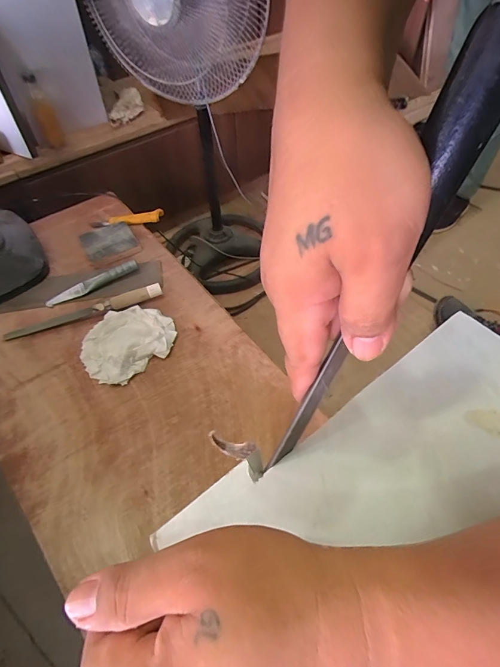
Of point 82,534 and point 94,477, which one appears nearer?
point 82,534

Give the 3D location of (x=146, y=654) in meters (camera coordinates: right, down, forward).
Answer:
(-0.040, 0.124, 0.144)

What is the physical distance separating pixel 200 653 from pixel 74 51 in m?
1.282

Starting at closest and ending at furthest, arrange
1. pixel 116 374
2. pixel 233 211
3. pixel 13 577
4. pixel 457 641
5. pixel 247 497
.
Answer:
pixel 457 641, pixel 247 497, pixel 13 577, pixel 116 374, pixel 233 211

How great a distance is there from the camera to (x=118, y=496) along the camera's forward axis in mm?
552

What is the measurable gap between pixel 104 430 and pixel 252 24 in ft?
2.657

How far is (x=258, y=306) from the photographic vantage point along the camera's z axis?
3.982 feet

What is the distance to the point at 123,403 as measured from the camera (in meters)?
0.656

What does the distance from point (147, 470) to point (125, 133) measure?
102.8 centimetres

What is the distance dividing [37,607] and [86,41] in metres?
1.228

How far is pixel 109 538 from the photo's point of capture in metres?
0.515

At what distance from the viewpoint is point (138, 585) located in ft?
0.497

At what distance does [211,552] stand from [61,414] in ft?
1.905

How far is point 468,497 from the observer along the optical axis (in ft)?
0.749

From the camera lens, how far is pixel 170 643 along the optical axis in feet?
0.460

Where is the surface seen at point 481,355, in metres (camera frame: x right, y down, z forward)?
(0.182, 0.018, 0.293)

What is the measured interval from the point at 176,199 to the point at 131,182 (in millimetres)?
194

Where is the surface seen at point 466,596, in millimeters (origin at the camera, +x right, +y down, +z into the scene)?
(85, 103, 146)

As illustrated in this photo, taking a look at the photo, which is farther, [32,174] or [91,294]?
[32,174]

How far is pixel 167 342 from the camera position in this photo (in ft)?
2.326

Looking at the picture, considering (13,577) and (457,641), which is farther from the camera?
(13,577)

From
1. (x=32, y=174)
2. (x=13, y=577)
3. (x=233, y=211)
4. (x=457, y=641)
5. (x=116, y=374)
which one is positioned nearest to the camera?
(x=457, y=641)

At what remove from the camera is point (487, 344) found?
11.76 inches
